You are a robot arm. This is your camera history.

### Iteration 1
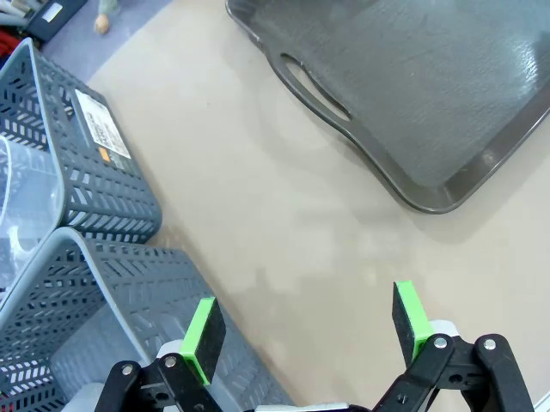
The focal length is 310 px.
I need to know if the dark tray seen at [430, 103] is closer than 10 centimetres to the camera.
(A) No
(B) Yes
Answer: A
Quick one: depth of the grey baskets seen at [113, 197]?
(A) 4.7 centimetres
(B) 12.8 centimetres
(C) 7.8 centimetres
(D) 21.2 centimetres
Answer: D

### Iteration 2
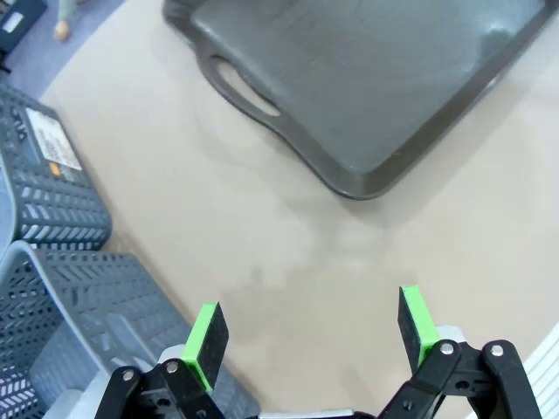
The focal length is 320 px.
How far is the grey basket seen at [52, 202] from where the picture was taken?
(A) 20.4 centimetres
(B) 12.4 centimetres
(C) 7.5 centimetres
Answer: A
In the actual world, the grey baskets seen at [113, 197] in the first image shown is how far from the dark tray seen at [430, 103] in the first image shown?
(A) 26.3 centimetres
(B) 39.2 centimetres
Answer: A

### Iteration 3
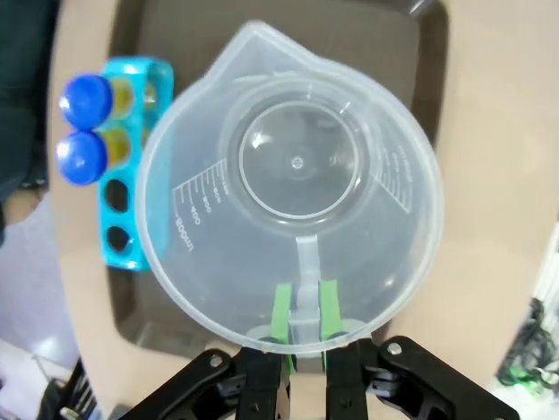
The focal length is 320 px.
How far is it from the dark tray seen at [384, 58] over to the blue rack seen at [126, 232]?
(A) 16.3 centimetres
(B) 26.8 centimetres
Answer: B
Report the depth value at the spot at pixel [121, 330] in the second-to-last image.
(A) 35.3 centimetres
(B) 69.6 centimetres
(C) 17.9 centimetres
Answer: C
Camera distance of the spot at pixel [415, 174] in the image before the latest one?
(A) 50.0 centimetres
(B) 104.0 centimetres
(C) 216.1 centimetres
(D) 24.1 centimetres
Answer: D
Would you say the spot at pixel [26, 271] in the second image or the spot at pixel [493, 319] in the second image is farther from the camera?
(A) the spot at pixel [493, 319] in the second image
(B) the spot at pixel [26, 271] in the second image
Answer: A
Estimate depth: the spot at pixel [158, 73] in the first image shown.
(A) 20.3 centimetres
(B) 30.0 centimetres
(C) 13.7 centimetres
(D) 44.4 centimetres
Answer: B
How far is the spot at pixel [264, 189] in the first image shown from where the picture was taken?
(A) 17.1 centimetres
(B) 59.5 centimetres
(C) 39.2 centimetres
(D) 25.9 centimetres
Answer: D
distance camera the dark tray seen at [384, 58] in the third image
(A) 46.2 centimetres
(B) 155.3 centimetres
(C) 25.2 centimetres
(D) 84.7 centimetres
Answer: C
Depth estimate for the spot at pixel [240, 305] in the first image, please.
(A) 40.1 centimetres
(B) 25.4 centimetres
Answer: B
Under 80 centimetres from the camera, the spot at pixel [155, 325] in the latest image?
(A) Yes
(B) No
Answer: A
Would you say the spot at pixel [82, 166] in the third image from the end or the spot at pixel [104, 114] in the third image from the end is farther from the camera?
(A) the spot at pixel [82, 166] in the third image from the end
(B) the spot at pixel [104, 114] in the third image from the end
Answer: B
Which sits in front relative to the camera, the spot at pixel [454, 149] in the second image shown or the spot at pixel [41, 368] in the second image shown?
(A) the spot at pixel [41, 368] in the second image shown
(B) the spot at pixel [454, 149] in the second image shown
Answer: B
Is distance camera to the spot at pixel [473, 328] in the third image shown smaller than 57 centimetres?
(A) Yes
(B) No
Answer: A
